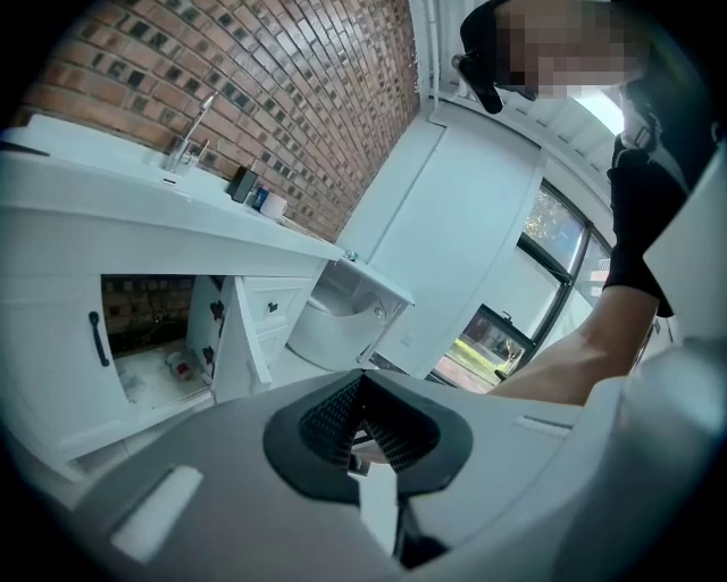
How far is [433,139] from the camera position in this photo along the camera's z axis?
4.249 ft

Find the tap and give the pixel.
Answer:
[194, 124]

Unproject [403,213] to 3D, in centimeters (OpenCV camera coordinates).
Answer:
(34.9, -65.7, 142.0)

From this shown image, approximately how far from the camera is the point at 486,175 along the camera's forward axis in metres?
1.193

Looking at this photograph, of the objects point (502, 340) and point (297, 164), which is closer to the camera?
point (297, 164)

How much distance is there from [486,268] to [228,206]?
5.554 feet

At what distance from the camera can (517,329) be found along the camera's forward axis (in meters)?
1.422

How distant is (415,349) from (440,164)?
1713 mm

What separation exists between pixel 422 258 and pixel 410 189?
643 mm

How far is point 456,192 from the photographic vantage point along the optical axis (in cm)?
128.4

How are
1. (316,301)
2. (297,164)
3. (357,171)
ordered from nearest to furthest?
(297,164) → (316,301) → (357,171)

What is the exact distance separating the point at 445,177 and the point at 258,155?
145.5 centimetres

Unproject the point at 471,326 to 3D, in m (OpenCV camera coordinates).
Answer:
(1.117, 0.406, 1.587)

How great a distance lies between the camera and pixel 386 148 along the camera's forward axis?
132.8cm

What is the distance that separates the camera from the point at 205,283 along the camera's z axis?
418 mm

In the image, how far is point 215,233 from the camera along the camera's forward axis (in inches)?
8.34

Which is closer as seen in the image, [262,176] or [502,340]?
[262,176]

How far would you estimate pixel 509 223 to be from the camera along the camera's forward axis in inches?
46.08
